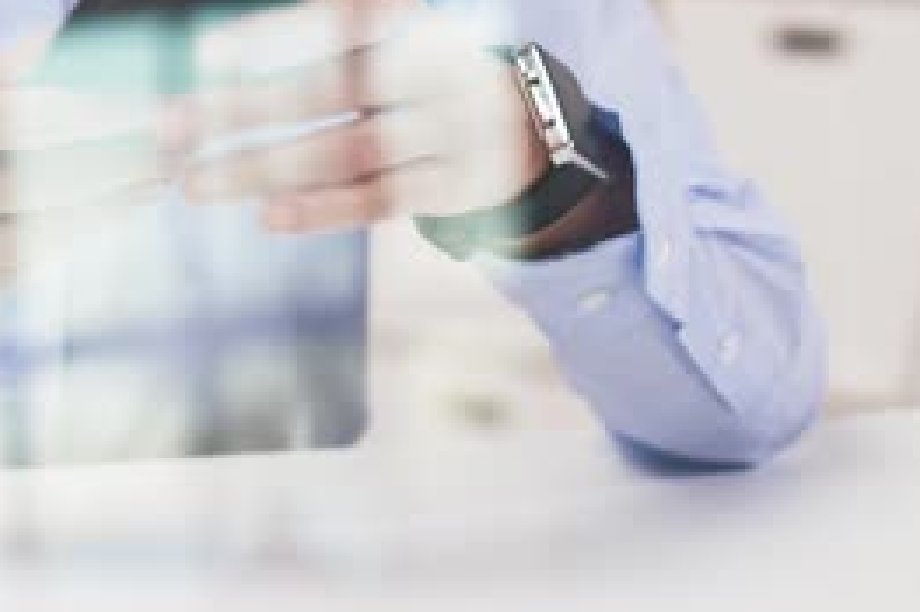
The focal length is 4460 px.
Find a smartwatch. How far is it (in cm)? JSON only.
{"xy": [564, 162], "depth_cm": 174.7}
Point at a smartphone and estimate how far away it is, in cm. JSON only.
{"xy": [159, 22], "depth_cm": 164.6}
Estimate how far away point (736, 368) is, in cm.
184.0
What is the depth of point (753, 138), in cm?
347.2
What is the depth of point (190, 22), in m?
1.65
